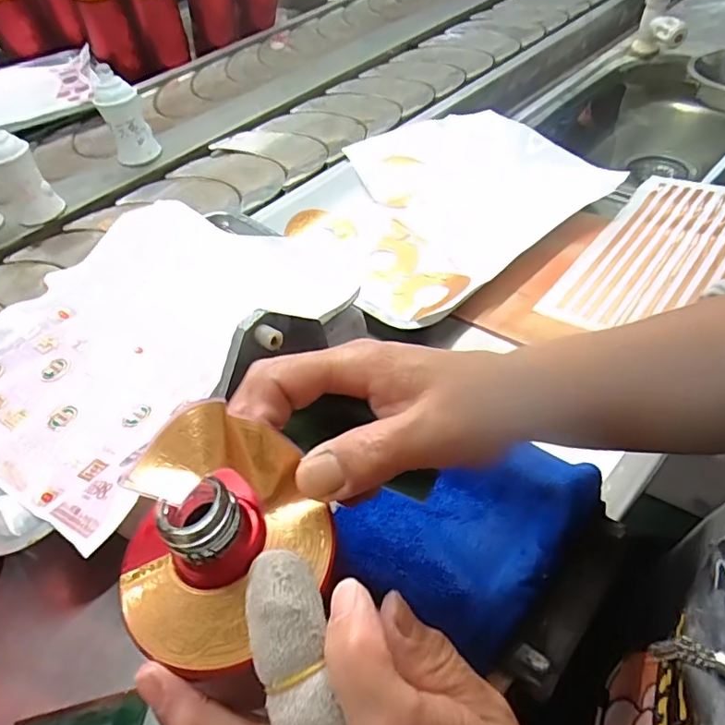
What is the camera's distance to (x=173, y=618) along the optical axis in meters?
0.184

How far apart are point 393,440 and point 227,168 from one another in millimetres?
650

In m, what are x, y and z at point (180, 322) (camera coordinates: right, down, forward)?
(-0.172, -0.038, 0.501)

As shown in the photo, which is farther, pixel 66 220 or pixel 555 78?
pixel 555 78

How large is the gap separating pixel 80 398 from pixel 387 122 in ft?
1.891

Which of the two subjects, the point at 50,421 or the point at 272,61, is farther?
the point at 272,61

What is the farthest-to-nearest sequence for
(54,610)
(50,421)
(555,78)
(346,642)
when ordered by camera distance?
(555,78)
(50,421)
(54,610)
(346,642)

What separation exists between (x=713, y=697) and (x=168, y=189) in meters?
0.748

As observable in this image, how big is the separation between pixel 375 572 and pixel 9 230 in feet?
2.153

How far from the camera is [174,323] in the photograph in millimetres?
503

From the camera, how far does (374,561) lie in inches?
12.17

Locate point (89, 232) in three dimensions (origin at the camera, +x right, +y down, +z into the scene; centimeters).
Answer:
(-34.8, -16.6, 67.4)

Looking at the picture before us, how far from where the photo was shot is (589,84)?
2.697ft

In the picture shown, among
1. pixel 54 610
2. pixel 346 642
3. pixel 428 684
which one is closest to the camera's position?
pixel 346 642

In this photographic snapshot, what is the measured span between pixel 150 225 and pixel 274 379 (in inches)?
17.97

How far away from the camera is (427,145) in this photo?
0.713 m

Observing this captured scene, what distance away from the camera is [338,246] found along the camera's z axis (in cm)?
60.4

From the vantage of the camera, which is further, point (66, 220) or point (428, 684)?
point (66, 220)

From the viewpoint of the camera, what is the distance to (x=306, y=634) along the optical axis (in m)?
0.164

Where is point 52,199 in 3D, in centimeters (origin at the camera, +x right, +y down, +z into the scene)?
(-39.9, -21.1, 67.9)

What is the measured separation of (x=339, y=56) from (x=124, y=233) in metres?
0.691

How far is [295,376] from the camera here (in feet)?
0.703

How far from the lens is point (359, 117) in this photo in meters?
0.819
